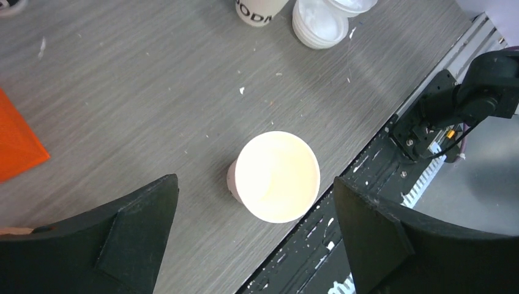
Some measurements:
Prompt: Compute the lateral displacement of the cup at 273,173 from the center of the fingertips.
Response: 2.1 cm right

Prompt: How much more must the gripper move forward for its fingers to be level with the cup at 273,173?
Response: Approximately 11.9 cm

